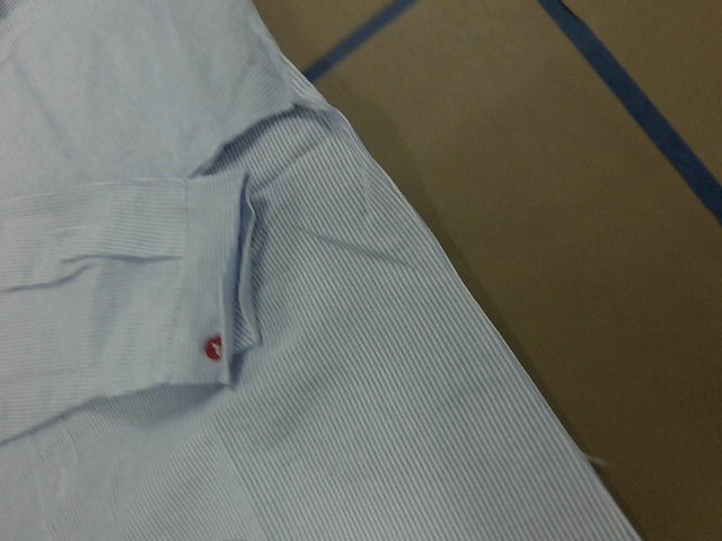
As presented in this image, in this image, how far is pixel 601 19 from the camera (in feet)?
0.818

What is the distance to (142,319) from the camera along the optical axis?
30.8 cm

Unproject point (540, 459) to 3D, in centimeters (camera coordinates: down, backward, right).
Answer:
(8.4, -22.9, 7.9)

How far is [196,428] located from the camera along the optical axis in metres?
0.290

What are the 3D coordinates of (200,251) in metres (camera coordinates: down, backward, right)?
(-0.010, -0.298, -0.093)

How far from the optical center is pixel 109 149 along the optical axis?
339 mm

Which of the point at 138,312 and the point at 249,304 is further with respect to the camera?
the point at 138,312

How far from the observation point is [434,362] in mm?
252

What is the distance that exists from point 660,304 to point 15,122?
427 mm

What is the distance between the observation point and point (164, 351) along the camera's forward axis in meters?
0.296

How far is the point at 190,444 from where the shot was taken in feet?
0.956

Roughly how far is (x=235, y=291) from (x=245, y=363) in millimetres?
40

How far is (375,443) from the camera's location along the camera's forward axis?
0.833ft

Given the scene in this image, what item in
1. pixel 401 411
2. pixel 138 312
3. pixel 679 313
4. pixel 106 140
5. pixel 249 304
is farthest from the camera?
pixel 106 140

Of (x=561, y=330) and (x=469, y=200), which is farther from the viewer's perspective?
(x=469, y=200)

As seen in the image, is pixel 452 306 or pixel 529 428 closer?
pixel 529 428

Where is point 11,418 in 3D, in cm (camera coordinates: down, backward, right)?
(9.9, -34.4, -23.2)

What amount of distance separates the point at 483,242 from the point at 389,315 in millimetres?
58

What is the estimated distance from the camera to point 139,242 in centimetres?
31.7

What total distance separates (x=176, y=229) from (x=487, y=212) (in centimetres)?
17.9

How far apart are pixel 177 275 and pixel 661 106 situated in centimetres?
26.3

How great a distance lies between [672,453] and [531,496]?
0.061m

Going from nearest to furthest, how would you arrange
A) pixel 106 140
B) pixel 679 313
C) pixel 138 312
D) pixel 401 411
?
pixel 679 313 → pixel 401 411 → pixel 138 312 → pixel 106 140
